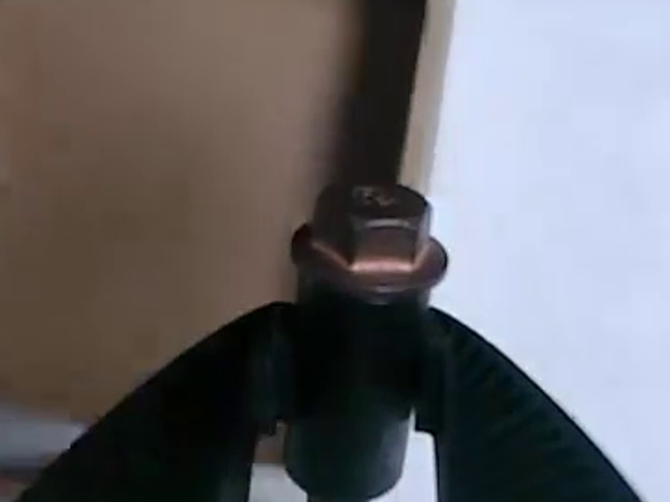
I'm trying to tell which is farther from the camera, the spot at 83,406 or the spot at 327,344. spot at 83,406
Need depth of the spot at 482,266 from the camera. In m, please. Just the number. 0.230
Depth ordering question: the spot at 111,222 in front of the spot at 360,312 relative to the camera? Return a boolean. False
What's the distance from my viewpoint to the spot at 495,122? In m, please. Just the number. 0.237
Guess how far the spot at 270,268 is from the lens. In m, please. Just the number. 0.236
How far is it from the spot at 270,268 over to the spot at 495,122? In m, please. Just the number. 0.077
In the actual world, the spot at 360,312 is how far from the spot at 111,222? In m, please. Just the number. 0.144
